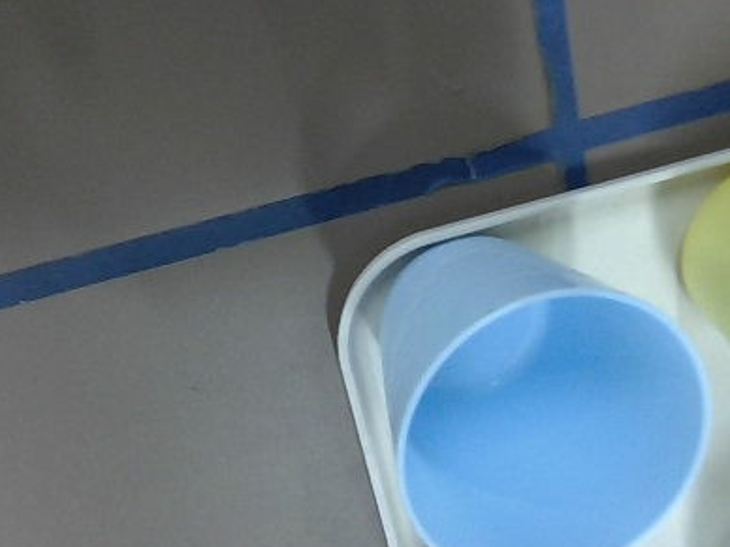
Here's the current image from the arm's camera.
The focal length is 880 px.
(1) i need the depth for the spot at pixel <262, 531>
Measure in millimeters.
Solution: roughly 302 millimetres
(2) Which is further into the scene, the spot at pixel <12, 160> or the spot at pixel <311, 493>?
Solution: the spot at pixel <311, 493>
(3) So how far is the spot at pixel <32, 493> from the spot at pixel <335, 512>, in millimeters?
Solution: roughly 98 millimetres
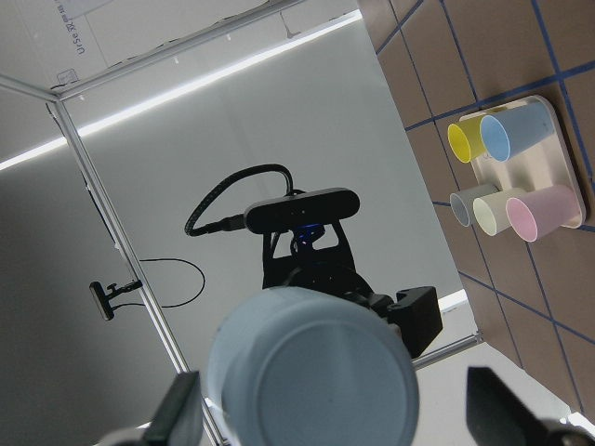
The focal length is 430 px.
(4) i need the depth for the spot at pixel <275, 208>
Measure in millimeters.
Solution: roughly 303 millimetres
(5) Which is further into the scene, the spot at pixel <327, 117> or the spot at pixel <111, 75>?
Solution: the spot at pixel <327, 117>
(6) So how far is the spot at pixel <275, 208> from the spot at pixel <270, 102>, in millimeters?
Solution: roughly 2125 millimetres
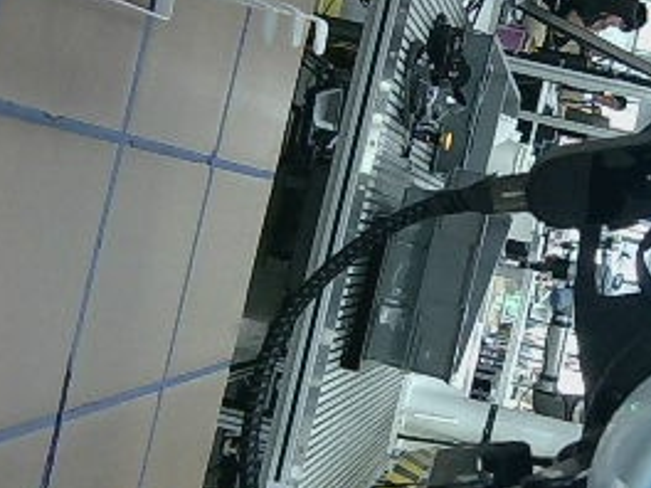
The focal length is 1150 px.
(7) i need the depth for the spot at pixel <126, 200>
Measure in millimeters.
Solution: roughly 1043 millimetres
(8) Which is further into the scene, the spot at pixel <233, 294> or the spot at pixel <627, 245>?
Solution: the spot at pixel <233, 294>
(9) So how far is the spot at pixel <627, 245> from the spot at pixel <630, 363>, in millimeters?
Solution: roughly 88 millimetres
